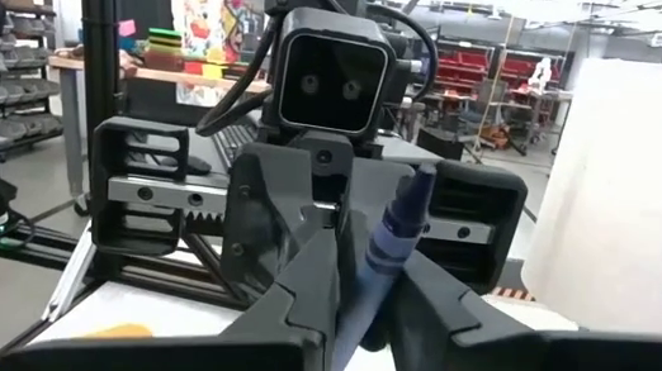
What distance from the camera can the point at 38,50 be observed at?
295.4cm

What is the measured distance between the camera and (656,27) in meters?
4.67

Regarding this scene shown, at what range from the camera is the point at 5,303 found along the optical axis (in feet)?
4.91

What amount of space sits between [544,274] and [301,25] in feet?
1.22

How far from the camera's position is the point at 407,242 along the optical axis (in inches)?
3.16

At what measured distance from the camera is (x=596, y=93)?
380mm

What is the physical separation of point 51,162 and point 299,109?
3.26 meters

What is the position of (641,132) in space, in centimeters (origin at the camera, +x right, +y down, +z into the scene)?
(26.4, -4.5, 35.5)

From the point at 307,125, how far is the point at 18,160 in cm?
334.9

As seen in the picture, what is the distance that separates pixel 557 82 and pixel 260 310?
216.97 inches

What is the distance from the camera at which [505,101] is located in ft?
15.42

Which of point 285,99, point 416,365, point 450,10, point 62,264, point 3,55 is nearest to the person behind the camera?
point 416,365

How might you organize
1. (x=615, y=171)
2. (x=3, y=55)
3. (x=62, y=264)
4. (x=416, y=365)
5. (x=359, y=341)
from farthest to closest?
(x=3, y=55) → (x=62, y=264) → (x=615, y=171) → (x=359, y=341) → (x=416, y=365)

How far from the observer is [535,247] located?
44.9 centimetres

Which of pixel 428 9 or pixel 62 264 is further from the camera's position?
pixel 428 9

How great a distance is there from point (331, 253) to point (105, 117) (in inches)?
22.11

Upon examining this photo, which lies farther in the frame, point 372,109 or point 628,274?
point 628,274

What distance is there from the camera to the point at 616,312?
391 millimetres

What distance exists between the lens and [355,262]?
0.292 feet

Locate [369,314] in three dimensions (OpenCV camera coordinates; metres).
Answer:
(0.009, 0.029, 0.091)

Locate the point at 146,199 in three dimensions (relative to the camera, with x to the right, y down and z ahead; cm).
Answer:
(-8.9, 0.7, 19.5)

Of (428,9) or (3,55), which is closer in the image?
(3,55)

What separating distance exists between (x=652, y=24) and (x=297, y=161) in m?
6.02
